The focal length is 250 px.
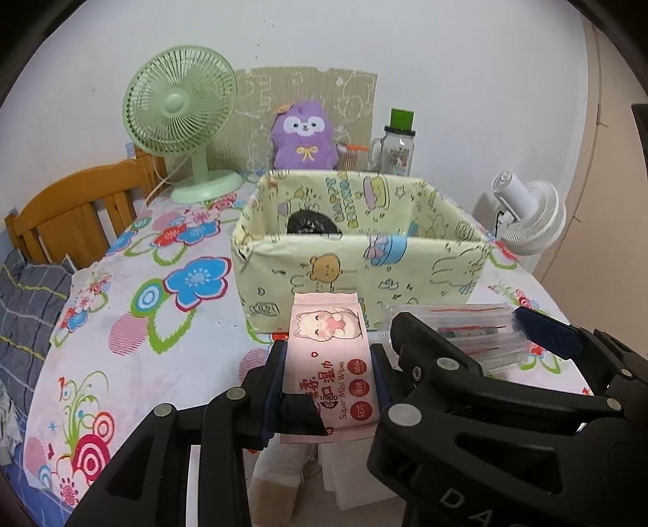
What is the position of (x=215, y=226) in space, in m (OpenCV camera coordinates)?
(-0.175, -0.089, 0.358)

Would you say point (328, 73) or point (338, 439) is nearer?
point (338, 439)

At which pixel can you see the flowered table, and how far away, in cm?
(134,307), 22.2 cm

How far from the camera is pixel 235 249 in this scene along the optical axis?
5.74 inches

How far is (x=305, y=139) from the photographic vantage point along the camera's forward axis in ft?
1.503

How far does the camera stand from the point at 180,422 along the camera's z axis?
0.205 feet

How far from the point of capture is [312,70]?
0.437 m

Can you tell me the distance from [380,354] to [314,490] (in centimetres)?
10.5

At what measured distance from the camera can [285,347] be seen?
114mm

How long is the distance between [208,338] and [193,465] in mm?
115

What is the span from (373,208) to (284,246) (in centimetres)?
17.7

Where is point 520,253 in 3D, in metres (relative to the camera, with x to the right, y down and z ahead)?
(0.624, -0.097, 0.620)

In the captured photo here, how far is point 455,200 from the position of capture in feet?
2.424

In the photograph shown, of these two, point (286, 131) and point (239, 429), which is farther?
point (286, 131)

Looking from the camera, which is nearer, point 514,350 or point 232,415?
point 232,415

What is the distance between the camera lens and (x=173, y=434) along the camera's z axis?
0.181 feet

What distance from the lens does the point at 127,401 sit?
0.143m

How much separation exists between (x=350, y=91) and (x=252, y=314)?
0.597 m
